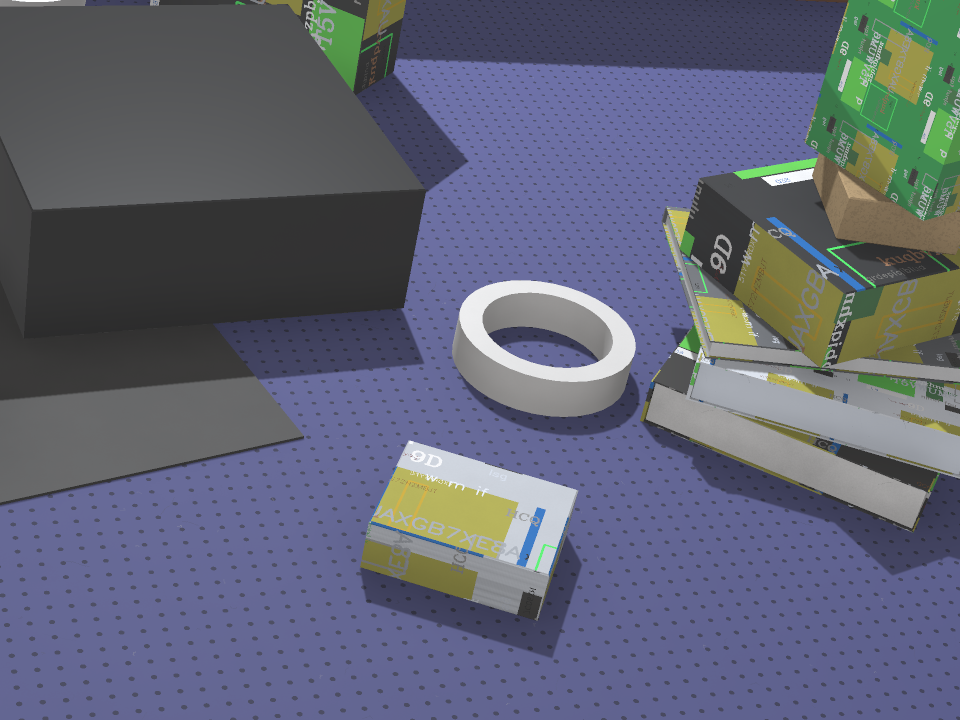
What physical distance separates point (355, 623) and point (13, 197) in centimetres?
31.1

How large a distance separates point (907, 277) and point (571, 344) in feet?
0.672

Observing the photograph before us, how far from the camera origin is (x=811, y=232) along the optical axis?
3.504 ft

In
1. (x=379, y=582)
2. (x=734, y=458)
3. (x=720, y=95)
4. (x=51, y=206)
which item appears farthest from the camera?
(x=720, y=95)

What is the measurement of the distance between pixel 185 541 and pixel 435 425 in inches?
6.83

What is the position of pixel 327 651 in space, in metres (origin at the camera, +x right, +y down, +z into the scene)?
(-0.070, 0.134, 0.890)

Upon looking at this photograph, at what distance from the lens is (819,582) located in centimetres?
100.0

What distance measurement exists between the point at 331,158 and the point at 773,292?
0.260 m

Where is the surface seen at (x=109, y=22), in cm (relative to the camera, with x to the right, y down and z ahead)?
(-22.8, -20.8, 119.6)

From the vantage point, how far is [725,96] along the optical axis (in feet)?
4.828

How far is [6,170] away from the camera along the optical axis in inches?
41.21

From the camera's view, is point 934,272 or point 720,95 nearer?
point 934,272

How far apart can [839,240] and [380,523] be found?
31.6 cm

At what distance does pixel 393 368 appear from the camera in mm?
1089

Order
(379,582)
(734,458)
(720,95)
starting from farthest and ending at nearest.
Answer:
1. (720,95)
2. (734,458)
3. (379,582)

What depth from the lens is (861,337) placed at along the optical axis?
3.447 ft

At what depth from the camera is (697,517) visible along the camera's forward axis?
1026 mm

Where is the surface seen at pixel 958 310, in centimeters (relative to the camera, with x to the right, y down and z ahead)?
(26.8, -2.8, 109.0)

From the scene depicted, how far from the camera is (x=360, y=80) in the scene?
53.37 inches

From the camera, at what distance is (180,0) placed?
1391 mm

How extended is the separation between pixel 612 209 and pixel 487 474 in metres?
0.363

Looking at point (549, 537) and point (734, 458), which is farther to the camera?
point (734, 458)

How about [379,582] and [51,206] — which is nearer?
[379,582]
